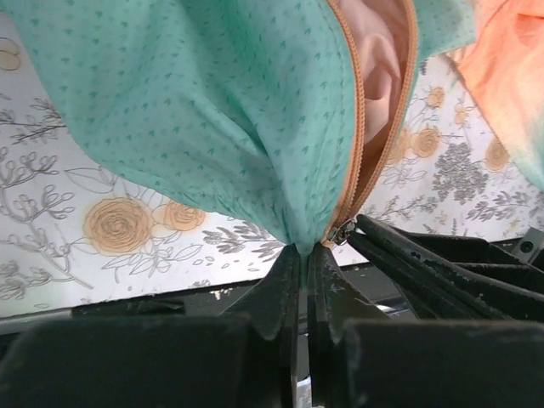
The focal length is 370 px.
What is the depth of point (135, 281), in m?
0.250
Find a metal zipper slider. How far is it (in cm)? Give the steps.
Pixel: (338, 235)
Opposite edges: (332, 242), (354, 220)
Apparent span = √((354 − 332)² + (242 − 220)²) = 31 px
Actual span ≈ 1.2 cm
Distance = focal length × actual span / apparent span = 370 × 1.2 / 31 = 14.3 cm
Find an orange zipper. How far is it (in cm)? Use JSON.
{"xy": [351, 203], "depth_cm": 13.7}
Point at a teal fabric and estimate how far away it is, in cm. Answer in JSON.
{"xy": [173, 104], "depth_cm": 13.6}
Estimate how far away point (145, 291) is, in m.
0.255
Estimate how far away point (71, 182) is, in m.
0.211
